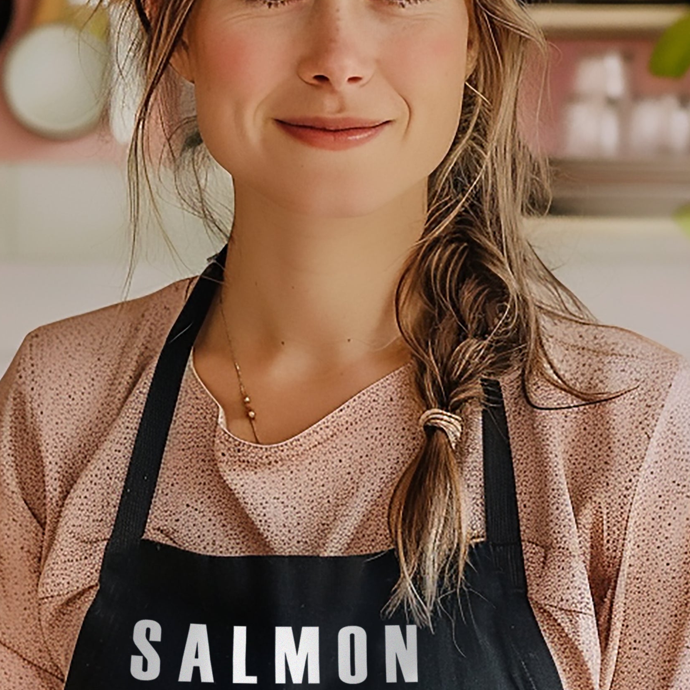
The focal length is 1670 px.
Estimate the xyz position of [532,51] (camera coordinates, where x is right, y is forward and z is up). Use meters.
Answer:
(0.14, 1.20, 0.21)

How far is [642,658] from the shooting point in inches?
42.2

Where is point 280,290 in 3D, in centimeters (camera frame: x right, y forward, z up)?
(-5, 117, 4)

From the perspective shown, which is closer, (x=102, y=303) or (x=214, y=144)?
(x=214, y=144)

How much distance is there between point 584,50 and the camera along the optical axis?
2.28 m

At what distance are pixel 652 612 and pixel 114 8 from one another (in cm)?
100

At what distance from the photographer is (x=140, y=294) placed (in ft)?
7.87

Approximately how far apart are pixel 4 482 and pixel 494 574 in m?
0.34

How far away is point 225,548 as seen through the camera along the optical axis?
3.71 feet

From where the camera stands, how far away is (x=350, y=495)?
1.12 m

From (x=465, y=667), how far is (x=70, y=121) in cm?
140

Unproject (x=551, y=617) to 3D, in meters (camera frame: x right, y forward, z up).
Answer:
(0.14, 1.09, -0.18)

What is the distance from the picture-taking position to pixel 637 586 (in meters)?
1.07

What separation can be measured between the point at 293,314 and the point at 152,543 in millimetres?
187

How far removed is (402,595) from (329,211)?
25 cm

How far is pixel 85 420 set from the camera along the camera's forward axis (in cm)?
117

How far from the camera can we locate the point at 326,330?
117cm

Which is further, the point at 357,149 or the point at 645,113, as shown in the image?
the point at 645,113

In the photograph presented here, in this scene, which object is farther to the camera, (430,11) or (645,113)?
(645,113)

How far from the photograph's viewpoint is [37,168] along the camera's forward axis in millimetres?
2339

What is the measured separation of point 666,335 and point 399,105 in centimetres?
135
